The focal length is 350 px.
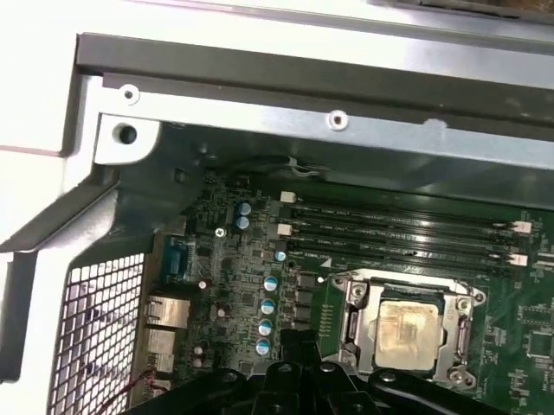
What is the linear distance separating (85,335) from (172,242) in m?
0.092

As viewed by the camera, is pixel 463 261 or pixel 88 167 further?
pixel 463 261

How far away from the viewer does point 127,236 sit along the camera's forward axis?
14.9 centimetres

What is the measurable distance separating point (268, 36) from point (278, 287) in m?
0.184

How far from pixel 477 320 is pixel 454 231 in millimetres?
62

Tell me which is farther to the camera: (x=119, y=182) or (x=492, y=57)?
(x=492, y=57)

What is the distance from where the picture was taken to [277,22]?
0.256 meters

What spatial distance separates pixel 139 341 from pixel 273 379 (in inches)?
4.74

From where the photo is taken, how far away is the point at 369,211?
0.227m

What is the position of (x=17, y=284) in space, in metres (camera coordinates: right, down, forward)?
(-0.074, 0.021, 0.097)

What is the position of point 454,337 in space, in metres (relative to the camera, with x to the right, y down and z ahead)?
(0.116, 0.081, 0.219)

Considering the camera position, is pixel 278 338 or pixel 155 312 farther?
pixel 278 338

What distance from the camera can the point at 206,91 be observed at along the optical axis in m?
0.081

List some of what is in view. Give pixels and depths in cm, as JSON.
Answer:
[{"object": "cpu cover", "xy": [357, 322], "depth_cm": 22.0}]

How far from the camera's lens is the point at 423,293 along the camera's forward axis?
223 mm

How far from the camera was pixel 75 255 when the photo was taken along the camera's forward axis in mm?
96

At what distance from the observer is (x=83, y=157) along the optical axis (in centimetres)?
8.3

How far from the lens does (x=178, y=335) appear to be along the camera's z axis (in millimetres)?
209
